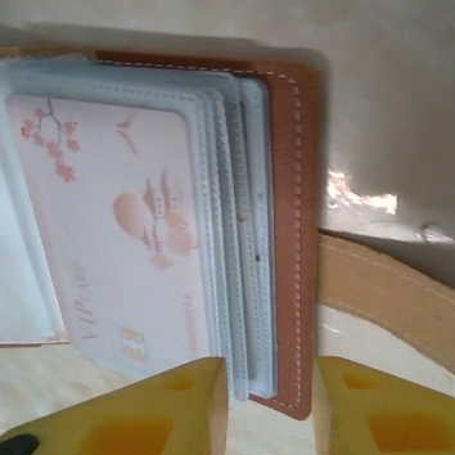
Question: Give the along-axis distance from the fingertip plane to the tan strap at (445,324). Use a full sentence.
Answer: The along-axis distance from the fingertips to the tan strap at (445,324) works out to 1.9cm.

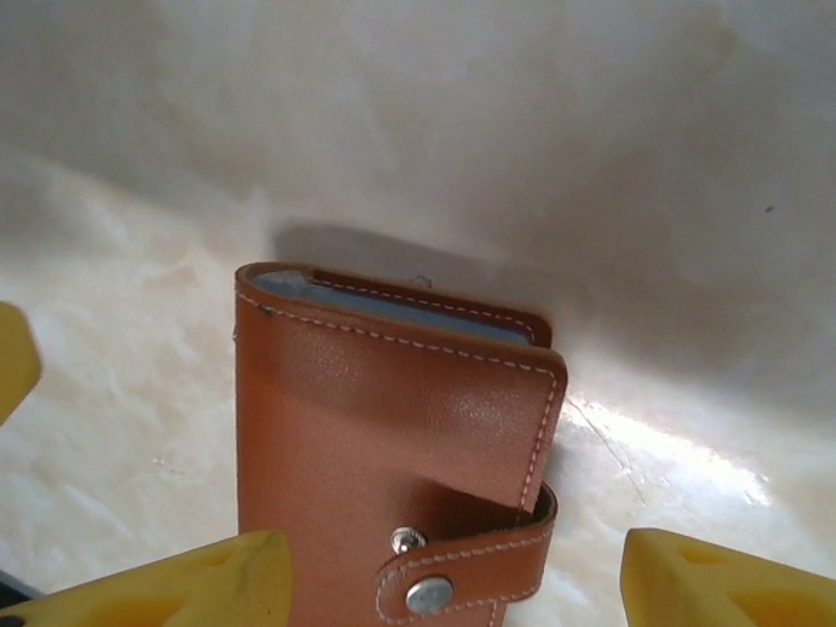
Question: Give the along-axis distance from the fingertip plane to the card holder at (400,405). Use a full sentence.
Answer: The along-axis distance from the fingertips to the card holder at (400,405) works out to 3.1cm.

